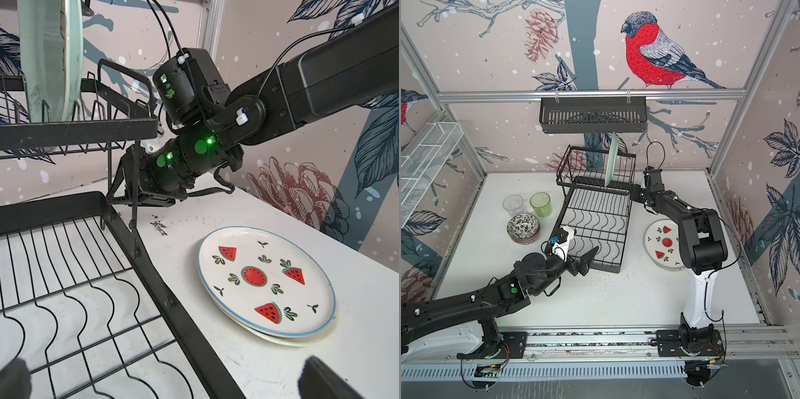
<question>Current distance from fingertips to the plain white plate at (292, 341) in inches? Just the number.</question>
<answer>13</answer>
